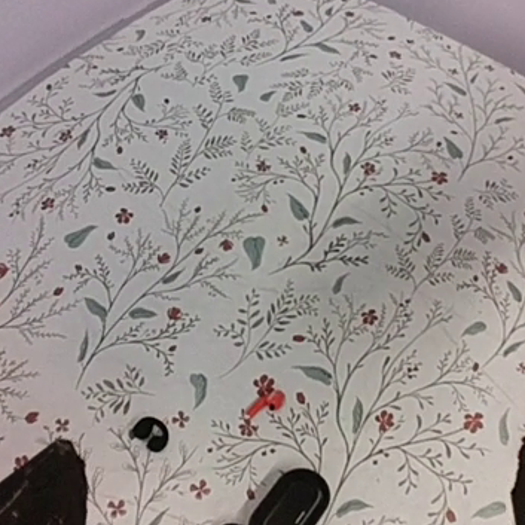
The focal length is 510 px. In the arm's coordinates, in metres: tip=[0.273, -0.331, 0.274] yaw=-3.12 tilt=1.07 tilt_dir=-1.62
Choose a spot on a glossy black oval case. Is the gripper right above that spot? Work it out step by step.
Glossy black oval case: at (295, 503)
Where the gripper would land: (255, 517)
Gap right in the image ≈ 0.026 m
Gap up in the image ≈ 0.010 m
Image right, in the arm's axes = (cos(yaw), sin(yaw)) = (cos(-3.12), sin(-3.12)) = (-1.000, -0.022)
Image up, in the arm's axes = (-sin(yaw), cos(yaw)) = (0.022, -1.000)
Move = gap right × image right + gap up × image up = 0.026 × (-1.000, -0.022) + 0.010 × (0.022, -1.000) = (-0.026, -0.011) m
New position = tip + move = (0.273, -0.331) + (-0.026, -0.011) = (0.247, -0.342) m
Length of the move = √((-0.026)² + (-0.011)²) = 0.028 m
Lined up (within 0.02 m)? 0.028 ≥ 0.02, so no
